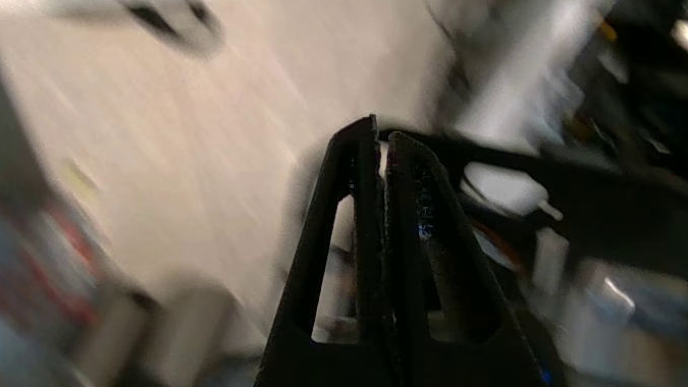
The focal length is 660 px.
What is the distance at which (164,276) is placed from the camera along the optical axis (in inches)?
52.03

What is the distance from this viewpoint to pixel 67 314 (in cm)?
134.3

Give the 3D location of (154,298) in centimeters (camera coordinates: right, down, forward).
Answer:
(-38.7, 21.5, 134.7)

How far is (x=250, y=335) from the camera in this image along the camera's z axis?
4.399ft

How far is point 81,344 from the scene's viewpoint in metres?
1.29

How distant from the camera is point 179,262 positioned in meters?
1.30

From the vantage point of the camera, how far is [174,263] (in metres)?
1.30

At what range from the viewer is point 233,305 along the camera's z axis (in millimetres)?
1355

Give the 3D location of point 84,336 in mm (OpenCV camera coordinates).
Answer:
(-517, 285, 1305)

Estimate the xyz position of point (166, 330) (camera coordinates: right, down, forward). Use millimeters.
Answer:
(-349, 269, 1299)

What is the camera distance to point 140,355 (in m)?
1.27

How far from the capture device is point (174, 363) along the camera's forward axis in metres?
1.24
